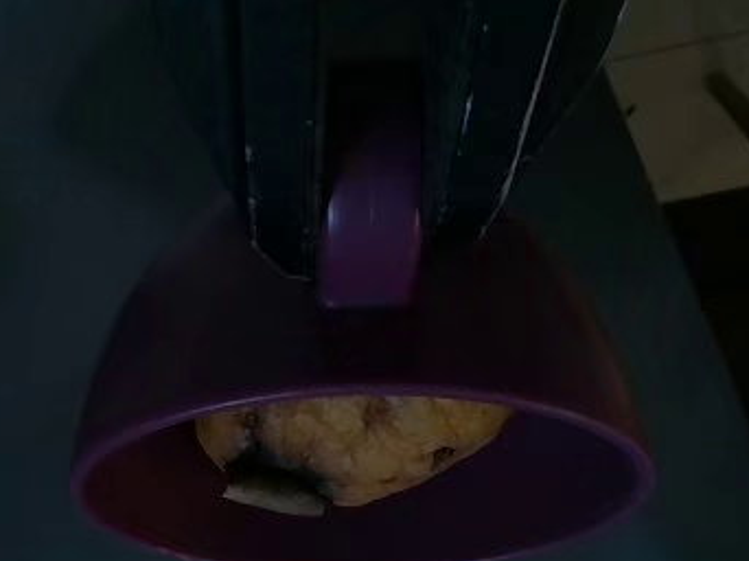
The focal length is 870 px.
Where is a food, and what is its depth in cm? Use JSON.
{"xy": [296, 456], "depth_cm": 16.5}
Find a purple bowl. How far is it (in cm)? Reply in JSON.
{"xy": [531, 481], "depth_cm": 17.7}
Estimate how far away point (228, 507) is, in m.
0.188
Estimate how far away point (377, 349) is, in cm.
9.5
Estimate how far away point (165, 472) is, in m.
0.181
